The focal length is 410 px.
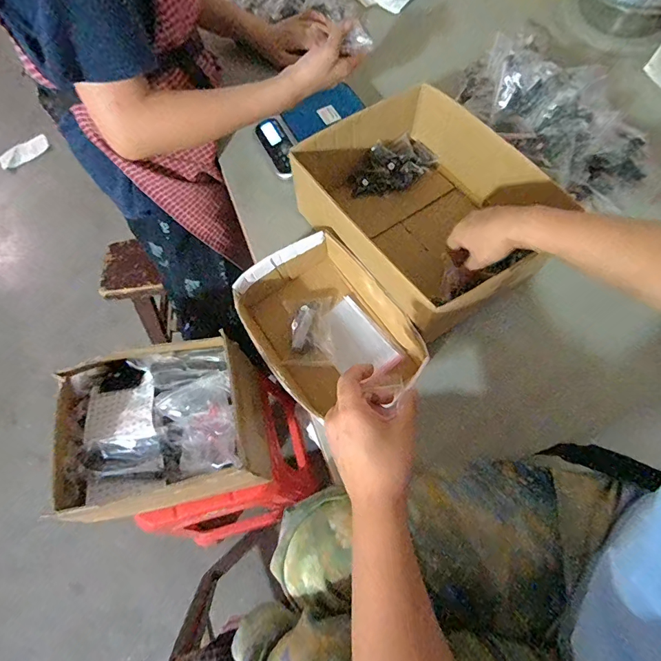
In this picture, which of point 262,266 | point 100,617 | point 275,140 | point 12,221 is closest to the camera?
point 262,266

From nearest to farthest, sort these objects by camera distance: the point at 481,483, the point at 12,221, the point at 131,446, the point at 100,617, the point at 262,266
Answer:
the point at 481,483, the point at 262,266, the point at 131,446, the point at 100,617, the point at 12,221

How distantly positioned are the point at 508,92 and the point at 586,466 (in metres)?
0.546

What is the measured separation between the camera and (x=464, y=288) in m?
0.593

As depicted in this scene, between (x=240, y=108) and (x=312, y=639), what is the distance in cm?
64.0

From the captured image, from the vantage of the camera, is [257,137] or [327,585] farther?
[257,137]

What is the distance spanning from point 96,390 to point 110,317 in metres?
1.034

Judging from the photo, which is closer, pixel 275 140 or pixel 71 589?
pixel 275 140

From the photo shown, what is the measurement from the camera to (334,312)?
2.004 feet

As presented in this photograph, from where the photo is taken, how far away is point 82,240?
207.8cm

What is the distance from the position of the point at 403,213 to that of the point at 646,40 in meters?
0.640

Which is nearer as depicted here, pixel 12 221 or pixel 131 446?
pixel 131 446

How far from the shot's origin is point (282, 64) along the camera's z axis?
831 millimetres

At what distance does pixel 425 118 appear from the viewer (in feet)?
2.155

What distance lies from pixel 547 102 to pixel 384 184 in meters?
0.275

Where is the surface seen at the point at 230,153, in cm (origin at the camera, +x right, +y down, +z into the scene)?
(-19.7, -34.7, 80.3)

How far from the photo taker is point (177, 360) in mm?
766

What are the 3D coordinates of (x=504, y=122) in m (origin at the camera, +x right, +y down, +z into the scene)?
(0.274, -0.327, 0.644)

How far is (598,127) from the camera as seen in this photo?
65.7cm

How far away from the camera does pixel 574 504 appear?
0.435 meters

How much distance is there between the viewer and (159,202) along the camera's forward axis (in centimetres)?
74.4

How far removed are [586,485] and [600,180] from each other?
19.19 inches

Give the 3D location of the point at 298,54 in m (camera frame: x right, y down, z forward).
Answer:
(-0.064, -0.557, 0.822)
